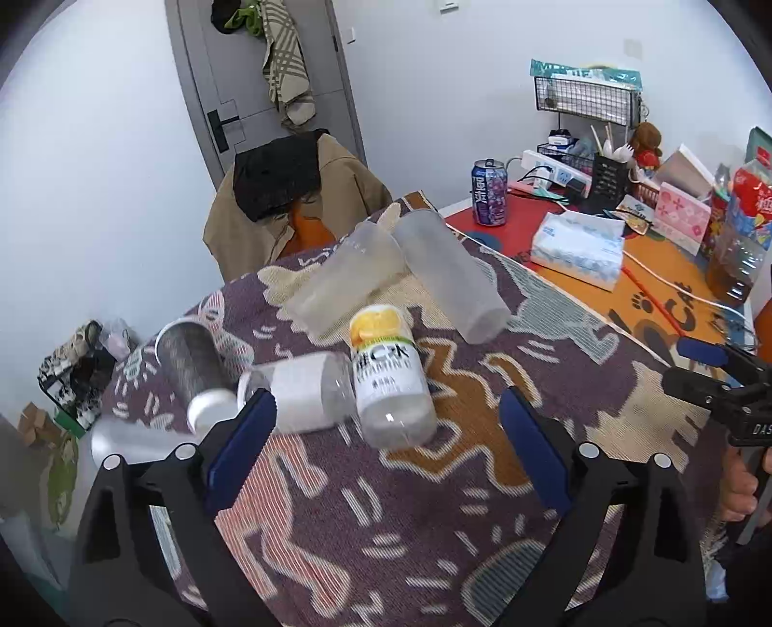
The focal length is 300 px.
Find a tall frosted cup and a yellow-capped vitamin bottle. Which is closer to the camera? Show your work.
Tall frosted cup: at (451, 278), depth ≈ 31.5 cm
Yellow-capped vitamin bottle: at (389, 381), depth ≈ 22.5 cm
Comparison: 22.5 < 31.5
Closer to the camera: yellow-capped vitamin bottle
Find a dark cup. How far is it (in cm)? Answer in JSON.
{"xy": [191, 364], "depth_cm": 26.4}
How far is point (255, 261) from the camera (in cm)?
89.1
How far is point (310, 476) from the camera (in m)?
0.232
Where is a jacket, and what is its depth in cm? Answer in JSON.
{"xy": [290, 203], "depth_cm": 82.1}
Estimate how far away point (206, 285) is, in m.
1.486
